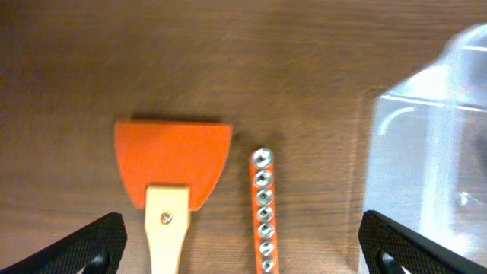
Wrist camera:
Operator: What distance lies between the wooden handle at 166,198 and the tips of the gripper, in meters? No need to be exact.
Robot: 0.12
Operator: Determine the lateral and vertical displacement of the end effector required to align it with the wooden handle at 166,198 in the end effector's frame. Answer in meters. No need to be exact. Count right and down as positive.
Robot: -0.06, 0.06
